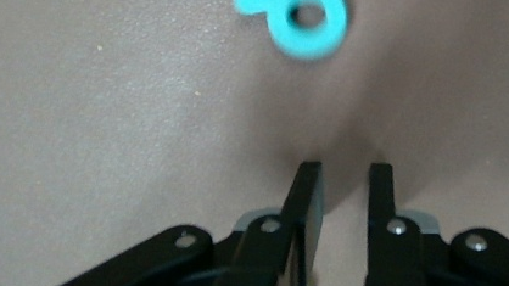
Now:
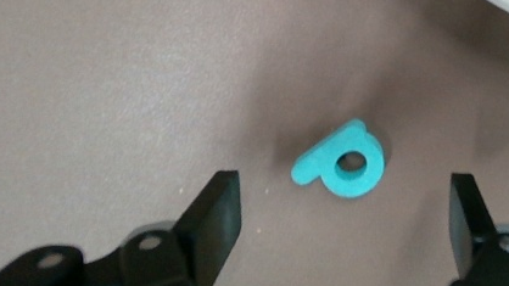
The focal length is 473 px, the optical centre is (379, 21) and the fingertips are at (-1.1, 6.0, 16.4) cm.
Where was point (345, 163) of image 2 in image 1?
[301, 17]
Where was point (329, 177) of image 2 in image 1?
[277, 21]
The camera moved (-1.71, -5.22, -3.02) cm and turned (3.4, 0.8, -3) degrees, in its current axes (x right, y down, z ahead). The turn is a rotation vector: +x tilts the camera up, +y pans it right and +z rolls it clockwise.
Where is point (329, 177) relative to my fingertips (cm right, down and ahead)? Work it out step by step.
Match in image 1: (277, 21)
Lens distortion: small
Without the rotation = (277, 21) rotated by (-3.4, -0.8, 3) degrees = (269, 44)
Shift in y = 44 - 177 = -133 px
Pixels from centre = 44 - 21 = 23 px
Depth = (focal length × move down - pixels from centre × move ahead) / shift = (473 × (-5.22) - 23 × (-3.02)) / (-133) = (-2469.06 - (-69.46)) / (-133) = -2399.6 / (-133) = 18.0 cm
Right of the camera = (x - centre x) × depth / focal length = (329 - 379) × 18.0 / 473 = -1.9 cm
Down from the camera = (y - centre y) × depth / focal length = (177 - 21) × 18.0 / 473 = 5.9 cm
Offset = (right, down, depth) - fingertips = (-1.9, 5.9, 18.0) - (-1.1, 6.0, 16.4) = (-0.8, -0.1, 1.6) cm
Between the fingers? no
